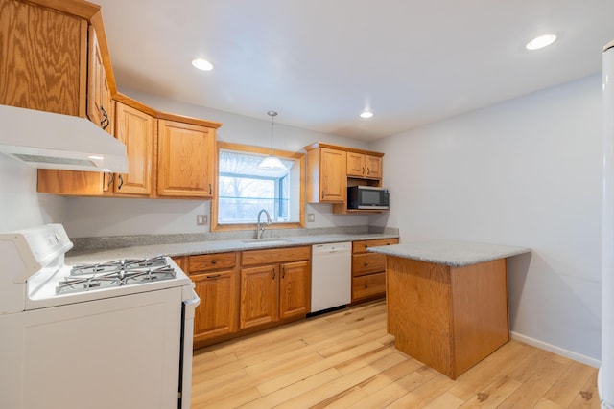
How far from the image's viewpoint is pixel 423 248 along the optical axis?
2.35 meters

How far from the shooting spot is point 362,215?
13.5ft

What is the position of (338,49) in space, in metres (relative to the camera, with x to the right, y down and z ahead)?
(0.22, -1.10, 1.82)

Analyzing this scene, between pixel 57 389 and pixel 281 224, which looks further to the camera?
pixel 281 224

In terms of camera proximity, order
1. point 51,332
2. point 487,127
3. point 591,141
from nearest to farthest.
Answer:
point 51,332
point 591,141
point 487,127

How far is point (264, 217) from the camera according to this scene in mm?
3301

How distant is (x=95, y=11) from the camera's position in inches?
45.7

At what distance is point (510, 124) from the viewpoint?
259 cm

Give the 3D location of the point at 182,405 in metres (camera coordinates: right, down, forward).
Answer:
(-0.64, 1.04, 1.33)

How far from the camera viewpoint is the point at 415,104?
274 centimetres

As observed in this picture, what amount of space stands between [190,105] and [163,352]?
95.0 inches

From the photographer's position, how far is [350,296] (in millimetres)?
3223

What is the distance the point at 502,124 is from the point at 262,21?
255cm

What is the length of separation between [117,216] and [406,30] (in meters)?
2.78

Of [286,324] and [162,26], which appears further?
[286,324]

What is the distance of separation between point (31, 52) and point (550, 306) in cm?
388

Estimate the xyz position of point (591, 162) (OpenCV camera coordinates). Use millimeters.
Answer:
(2342, -347, 2113)

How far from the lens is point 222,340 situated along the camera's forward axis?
2.43 metres

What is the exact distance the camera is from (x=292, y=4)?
1.42 m

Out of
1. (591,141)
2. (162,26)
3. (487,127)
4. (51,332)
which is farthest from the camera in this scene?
(487,127)

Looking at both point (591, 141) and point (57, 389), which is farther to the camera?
point (591, 141)

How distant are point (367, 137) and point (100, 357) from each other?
12.6 ft

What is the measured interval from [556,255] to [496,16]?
6.73 ft
